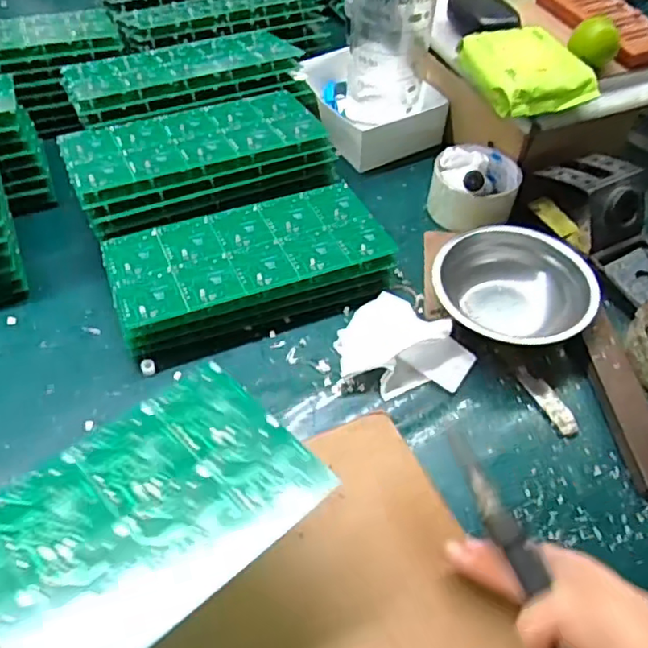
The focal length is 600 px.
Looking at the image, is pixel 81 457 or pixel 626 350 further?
pixel 626 350

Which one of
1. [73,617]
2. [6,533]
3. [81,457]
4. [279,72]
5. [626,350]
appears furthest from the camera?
[279,72]

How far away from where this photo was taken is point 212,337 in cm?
48.2

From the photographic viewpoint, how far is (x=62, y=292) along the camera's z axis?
51.7 centimetres

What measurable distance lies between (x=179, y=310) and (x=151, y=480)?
183 mm

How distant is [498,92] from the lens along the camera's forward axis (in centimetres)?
53.3

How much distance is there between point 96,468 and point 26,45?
1.722 feet

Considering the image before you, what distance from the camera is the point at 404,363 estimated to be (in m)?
0.475

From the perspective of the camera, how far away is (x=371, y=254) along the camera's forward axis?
50.1cm

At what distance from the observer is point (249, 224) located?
523mm

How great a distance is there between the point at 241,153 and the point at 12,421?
0.286 meters

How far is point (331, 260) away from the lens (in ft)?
1.615

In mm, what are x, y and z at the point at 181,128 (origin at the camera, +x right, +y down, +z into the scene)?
(-133, -183, 560)

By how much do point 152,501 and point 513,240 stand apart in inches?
14.68

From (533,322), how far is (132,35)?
526 millimetres

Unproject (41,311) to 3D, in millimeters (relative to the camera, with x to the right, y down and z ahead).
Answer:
(-236, -11, 500)

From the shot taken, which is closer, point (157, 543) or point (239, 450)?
point (157, 543)

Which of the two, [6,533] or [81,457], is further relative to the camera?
[81,457]

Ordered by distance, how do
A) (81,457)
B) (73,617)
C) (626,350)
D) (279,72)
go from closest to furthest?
(73,617), (81,457), (626,350), (279,72)

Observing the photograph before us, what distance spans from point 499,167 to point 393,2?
0.622 feet

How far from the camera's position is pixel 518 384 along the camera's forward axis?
474mm

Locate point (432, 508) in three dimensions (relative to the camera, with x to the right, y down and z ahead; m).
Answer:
(0.068, 0.115, 0.374)

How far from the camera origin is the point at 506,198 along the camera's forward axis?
58.1 centimetres
